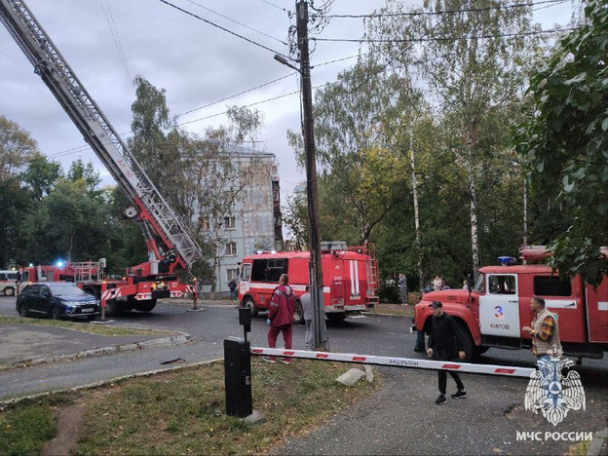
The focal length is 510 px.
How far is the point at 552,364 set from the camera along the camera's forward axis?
6.97 metres

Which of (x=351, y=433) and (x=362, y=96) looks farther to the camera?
(x=362, y=96)

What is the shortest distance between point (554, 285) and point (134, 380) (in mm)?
7738

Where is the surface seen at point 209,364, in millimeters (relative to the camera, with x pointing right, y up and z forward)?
(-1851, -2667, 9953)

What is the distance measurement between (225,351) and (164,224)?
16.4 metres

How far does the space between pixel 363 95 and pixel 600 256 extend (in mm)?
27477

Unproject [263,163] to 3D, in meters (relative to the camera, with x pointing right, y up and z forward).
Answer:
(-2.99, 4.79, 37.75)

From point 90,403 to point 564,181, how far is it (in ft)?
21.6

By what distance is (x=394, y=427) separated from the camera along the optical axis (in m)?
6.62

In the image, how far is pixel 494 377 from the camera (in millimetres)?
9477

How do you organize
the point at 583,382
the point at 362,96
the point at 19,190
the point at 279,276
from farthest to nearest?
the point at 19,190, the point at 362,96, the point at 279,276, the point at 583,382

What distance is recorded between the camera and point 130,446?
5816 mm

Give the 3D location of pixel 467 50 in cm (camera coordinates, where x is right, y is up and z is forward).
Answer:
(738, 804, 2311)

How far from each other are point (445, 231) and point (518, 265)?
53.7ft

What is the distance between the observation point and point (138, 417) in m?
6.68

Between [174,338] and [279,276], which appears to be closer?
[174,338]

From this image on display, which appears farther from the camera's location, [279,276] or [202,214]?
[202,214]

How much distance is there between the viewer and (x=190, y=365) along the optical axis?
9695 millimetres

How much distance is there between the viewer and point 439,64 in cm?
2381

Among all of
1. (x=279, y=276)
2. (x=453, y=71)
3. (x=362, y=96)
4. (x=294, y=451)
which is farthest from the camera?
(x=362, y=96)

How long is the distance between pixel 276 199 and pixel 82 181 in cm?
4162

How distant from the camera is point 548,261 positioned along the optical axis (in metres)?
6.82

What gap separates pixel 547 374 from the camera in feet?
22.7
